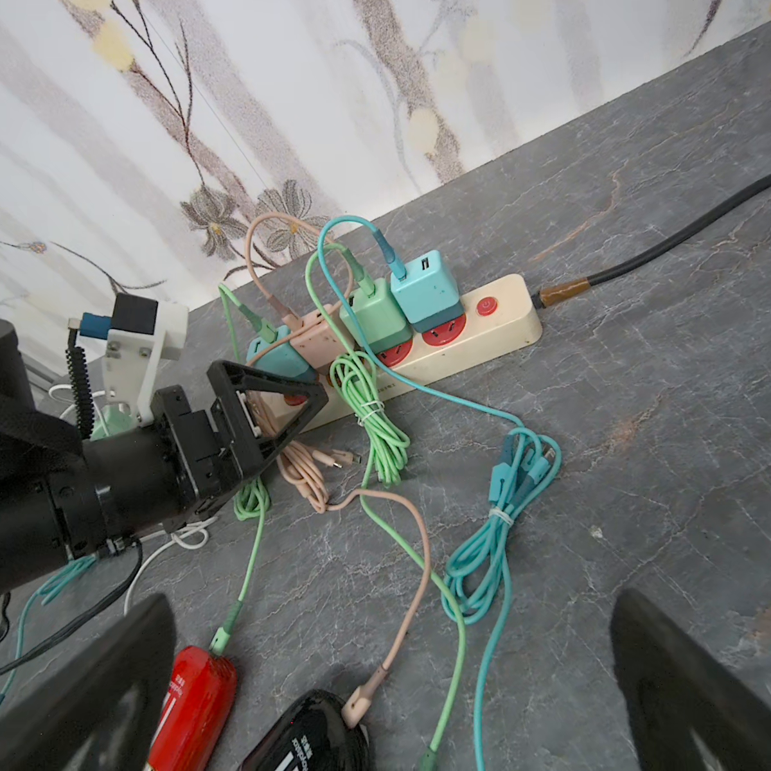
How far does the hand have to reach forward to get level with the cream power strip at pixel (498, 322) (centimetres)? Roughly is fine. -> 23
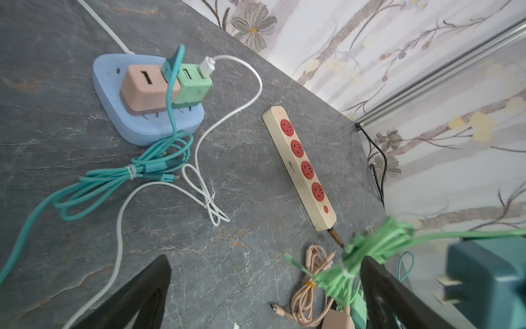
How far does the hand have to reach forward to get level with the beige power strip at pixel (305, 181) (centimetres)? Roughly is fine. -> 23
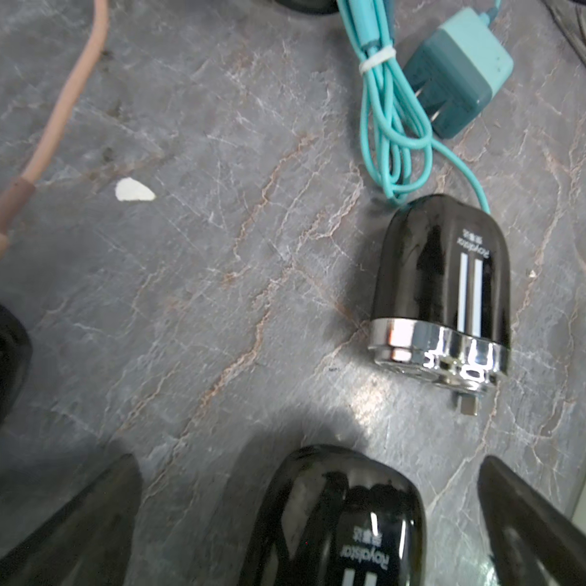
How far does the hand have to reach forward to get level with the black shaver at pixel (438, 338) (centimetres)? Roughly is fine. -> 3
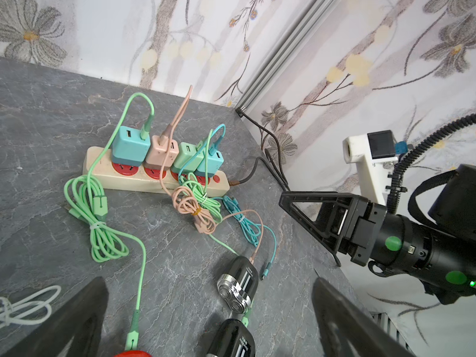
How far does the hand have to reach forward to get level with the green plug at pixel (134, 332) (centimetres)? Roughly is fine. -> 5
